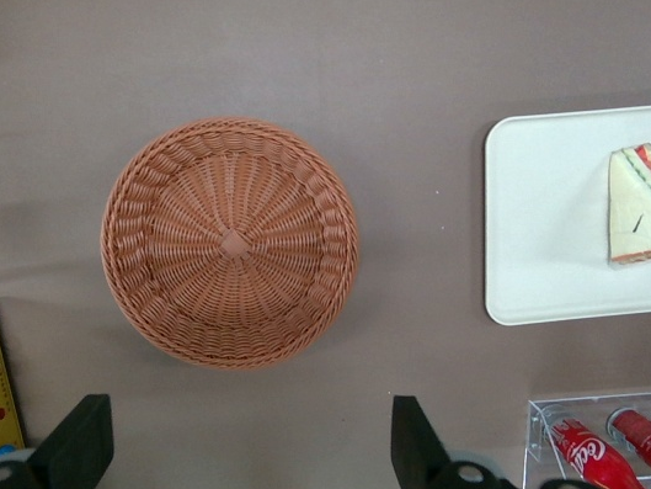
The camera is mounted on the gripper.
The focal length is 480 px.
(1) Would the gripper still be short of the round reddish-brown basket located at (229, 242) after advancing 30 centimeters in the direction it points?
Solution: Yep
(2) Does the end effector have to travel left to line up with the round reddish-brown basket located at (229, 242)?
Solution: Yep
